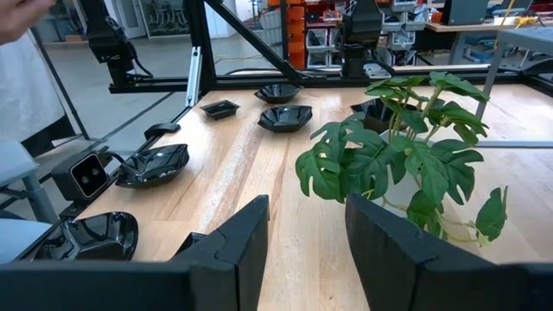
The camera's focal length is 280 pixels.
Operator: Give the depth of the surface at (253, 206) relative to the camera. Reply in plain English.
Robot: Depth: 92 mm.
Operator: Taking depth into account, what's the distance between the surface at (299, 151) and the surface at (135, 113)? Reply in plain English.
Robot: It comes to 2884 mm.
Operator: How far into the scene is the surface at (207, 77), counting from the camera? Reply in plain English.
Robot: The camera is 681 mm from the surface at (207, 77).
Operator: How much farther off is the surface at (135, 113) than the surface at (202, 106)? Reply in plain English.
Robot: Roughly 2238 mm.
